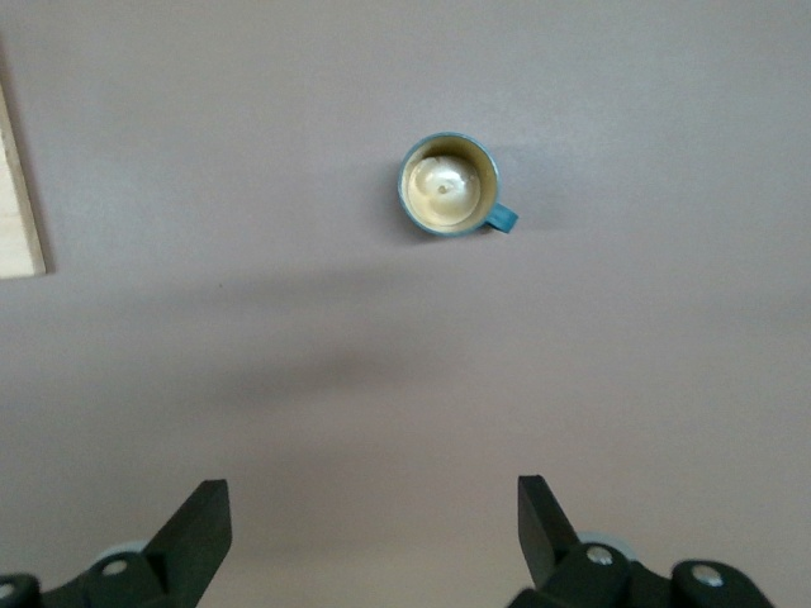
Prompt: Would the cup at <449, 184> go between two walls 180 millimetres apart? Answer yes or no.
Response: yes

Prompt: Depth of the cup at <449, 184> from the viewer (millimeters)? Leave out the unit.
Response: 491

